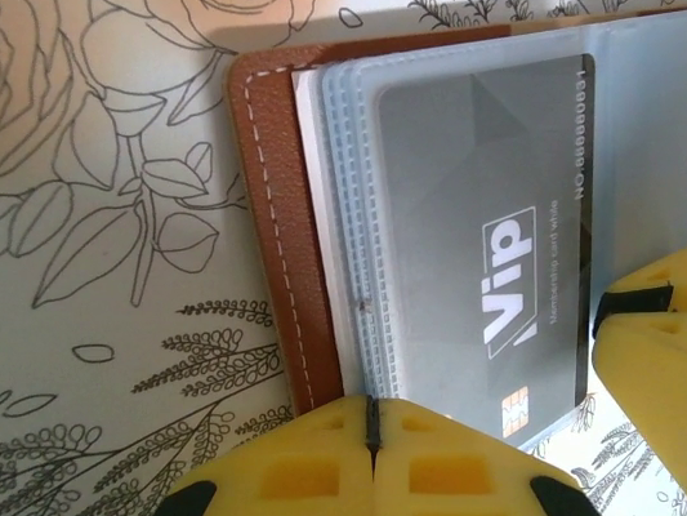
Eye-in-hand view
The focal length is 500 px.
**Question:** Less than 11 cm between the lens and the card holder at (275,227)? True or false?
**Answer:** true

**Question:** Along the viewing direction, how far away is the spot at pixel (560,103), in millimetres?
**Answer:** 98 mm

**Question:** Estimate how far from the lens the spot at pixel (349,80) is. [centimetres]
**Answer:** 7.3 cm

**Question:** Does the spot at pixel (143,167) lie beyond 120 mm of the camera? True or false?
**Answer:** false

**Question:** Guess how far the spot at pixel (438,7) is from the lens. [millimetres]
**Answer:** 91 mm

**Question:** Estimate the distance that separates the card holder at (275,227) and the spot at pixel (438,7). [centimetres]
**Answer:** 5.2 cm

